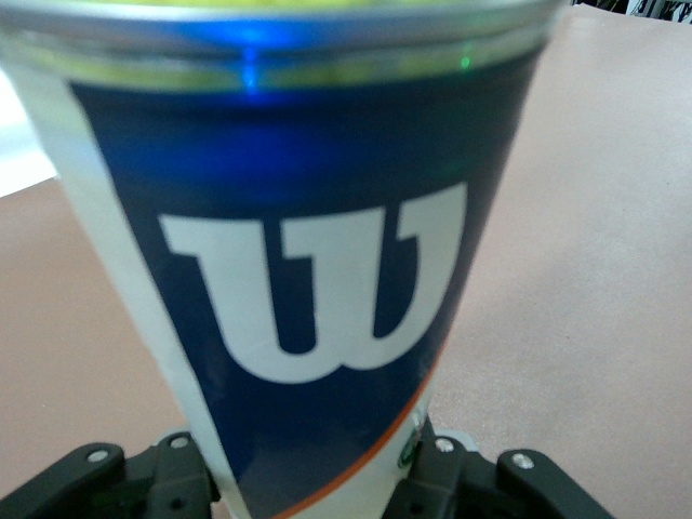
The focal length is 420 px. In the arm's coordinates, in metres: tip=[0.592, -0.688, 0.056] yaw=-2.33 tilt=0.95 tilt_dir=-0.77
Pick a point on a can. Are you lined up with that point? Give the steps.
Can: pixel (313, 271)
Spot straight below the gripper: (328, 481)
Error right in the image ≈ 0.004 m
Error up in the image ≈ -0.032 m, after correcting for the viewing angle (in raw pixels, the point is above the landing spot)
Image right, in the arm's axes = (cos(yaw), sin(yaw)) = (cos(-2.33), sin(-2.33)) = (-0.688, -0.725)
Image up, in the arm's axes = (-sin(yaw), cos(yaw)) = (0.725, -0.688)
Move = error right × image right + error up × image up = 0.004 × (-0.688, -0.725) + (-0.032) × (0.725, -0.688) = (-0.026, 0.019) m
Target = tip + move = (0.592, -0.688) + (-0.026, 0.019) = (0.566, -0.669) m
Length of the move = √((-0.026)² + 0.019²) = 0.032 m
Lined up (within 0.02 m)? 0.032 ≥ 0.02, so no
